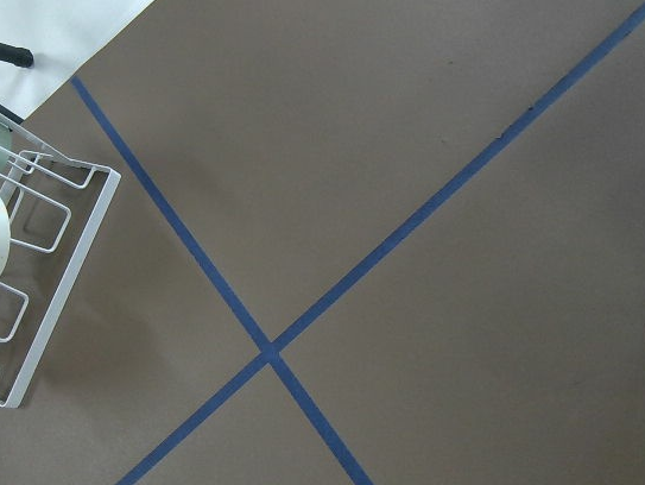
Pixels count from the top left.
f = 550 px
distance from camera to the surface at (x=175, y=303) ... 45 centimetres.
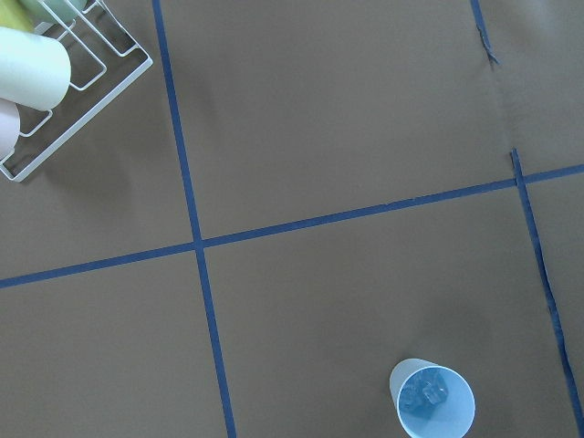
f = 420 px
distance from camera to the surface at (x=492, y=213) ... 51 centimetres.
